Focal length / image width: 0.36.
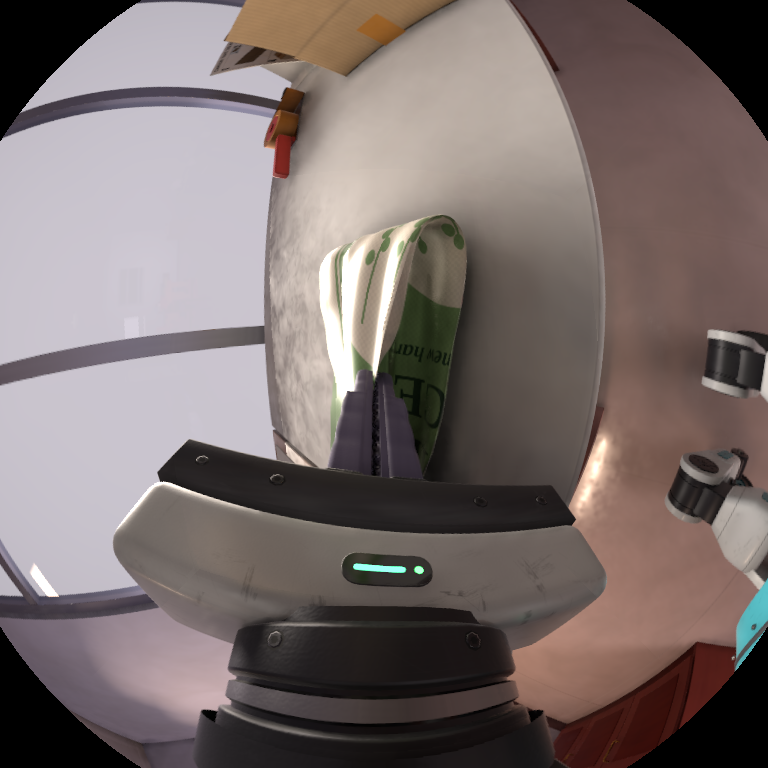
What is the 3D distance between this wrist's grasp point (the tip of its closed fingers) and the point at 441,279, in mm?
105

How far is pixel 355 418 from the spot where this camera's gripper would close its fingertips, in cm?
8.0

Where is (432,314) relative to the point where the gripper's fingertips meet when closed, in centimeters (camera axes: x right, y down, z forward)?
(5.0, -6.1, 2.0)

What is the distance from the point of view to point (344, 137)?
0.30 m

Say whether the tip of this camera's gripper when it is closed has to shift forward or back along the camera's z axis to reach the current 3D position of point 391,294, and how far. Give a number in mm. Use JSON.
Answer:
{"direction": "back", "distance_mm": 39}

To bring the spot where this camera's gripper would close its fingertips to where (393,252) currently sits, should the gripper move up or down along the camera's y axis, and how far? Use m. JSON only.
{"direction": "up", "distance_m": 0.096}

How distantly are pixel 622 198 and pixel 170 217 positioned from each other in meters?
1.57

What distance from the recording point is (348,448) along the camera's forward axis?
0.346 ft

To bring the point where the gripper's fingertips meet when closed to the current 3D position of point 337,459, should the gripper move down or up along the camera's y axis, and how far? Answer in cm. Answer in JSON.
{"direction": "down", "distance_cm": 2.7}

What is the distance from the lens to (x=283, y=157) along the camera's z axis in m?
0.41

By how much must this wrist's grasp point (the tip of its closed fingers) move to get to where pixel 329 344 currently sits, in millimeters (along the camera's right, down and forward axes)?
(-60, -51, 131)

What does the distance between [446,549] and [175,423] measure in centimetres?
112.6

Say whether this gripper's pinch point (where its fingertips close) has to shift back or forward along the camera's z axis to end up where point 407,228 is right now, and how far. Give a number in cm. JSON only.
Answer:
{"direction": "back", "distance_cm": 3.7}

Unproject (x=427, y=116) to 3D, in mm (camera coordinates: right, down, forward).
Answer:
(47, -291, 194)

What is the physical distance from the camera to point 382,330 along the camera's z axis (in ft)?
0.57

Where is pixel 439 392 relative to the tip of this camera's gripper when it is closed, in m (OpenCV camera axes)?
(0.054, 0.006, 0.010)

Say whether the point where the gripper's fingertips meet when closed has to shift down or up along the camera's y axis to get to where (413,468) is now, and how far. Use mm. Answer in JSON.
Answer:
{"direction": "down", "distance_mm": 31}

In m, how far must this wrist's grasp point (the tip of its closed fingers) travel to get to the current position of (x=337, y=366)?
0.14

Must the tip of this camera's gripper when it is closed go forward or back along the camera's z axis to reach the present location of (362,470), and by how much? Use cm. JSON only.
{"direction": "back", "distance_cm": 11.4}

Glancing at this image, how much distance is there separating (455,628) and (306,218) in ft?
1.73
